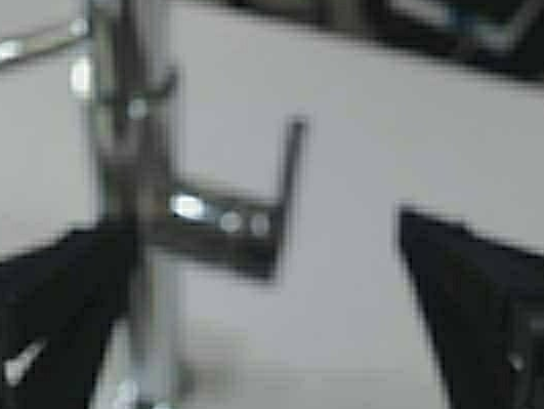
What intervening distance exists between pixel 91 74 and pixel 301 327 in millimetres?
281

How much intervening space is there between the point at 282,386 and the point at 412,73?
372mm

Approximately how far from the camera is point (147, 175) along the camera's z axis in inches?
10.03

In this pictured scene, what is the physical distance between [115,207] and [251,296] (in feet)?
0.744

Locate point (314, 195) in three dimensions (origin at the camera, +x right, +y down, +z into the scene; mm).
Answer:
(35, -8, 545)

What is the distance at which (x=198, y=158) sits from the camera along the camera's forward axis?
22.09 inches

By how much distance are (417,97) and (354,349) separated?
0.291 metres

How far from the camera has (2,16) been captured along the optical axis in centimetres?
67.0

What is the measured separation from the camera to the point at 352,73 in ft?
2.158

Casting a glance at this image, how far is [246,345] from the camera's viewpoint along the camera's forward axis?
448 millimetres

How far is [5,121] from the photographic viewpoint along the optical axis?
1.869 feet

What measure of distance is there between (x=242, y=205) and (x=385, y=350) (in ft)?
0.728

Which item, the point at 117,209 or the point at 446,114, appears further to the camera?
the point at 446,114

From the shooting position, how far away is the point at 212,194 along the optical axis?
0.279 metres

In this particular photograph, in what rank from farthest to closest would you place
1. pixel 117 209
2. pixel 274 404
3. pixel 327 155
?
pixel 327 155, pixel 274 404, pixel 117 209

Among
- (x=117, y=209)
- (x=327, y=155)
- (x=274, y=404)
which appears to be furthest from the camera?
(x=327, y=155)

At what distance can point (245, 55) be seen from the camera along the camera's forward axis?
0.665m

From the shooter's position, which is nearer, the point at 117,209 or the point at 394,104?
the point at 117,209

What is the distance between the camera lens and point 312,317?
467 millimetres

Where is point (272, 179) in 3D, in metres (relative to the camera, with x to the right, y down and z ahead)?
(0.000, -0.021, 0.555)

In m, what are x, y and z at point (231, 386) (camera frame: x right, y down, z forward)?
(-0.026, 0.118, 0.427)

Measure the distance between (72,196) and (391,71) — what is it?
0.340m

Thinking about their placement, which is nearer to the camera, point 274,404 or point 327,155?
point 274,404
